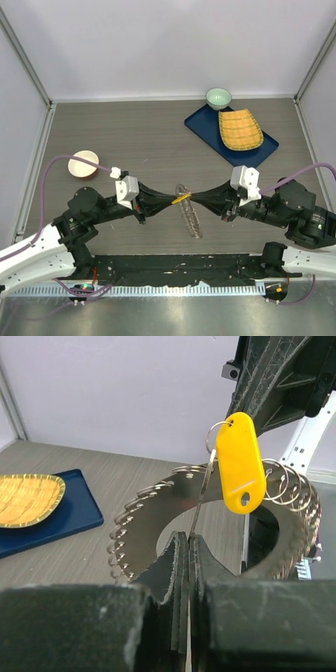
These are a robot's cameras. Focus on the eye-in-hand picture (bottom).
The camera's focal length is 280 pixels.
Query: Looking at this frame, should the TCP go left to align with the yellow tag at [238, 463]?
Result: No.
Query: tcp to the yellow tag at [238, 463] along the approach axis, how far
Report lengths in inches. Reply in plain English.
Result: The remaining forward travel before the fingers are even with the yellow tag at [238, 463] is 0.4 in.
